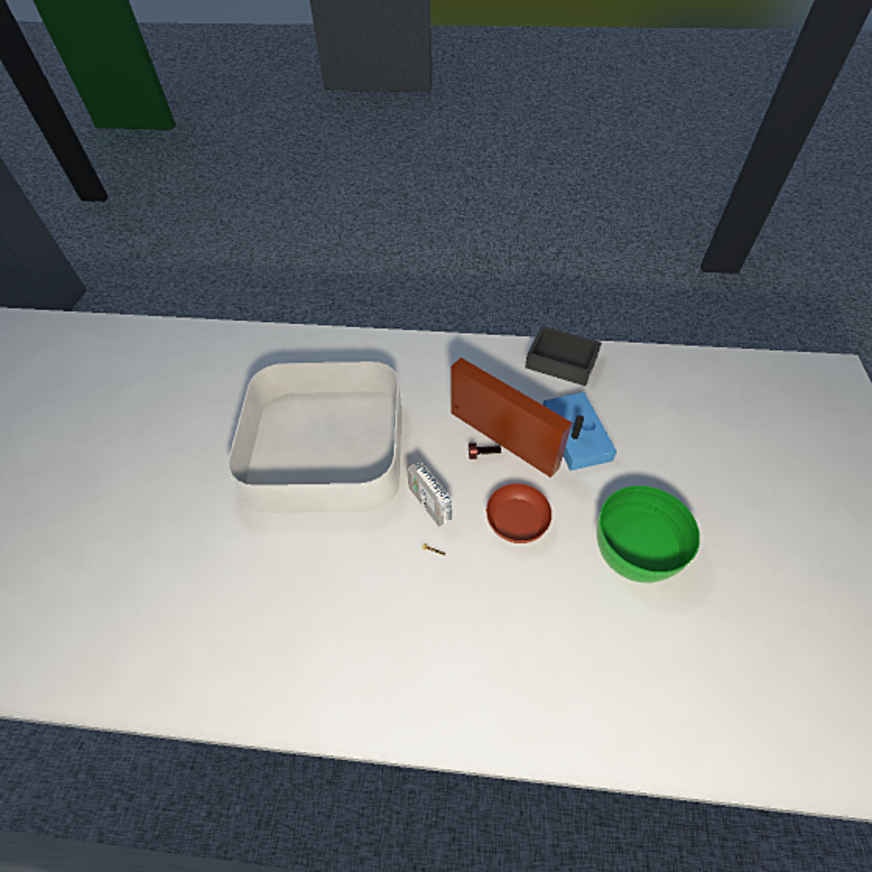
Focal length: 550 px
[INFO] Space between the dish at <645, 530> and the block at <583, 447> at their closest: 7 centimeters
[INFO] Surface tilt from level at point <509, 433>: 90°
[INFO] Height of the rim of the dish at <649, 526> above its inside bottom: 5 centimeters
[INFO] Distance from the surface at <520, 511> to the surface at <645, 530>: 16 centimeters
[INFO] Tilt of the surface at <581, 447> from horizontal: 0°
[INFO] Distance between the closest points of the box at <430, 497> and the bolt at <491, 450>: 7 centimeters
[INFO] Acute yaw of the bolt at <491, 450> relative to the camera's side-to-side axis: 3°
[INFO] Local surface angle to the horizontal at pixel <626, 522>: 0°
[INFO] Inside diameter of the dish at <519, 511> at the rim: 8 centimeters
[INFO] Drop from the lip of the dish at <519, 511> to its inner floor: 2 centimeters
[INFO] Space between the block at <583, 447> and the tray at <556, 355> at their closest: 3 centimeters
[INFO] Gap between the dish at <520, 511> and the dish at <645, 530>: 5 centimeters
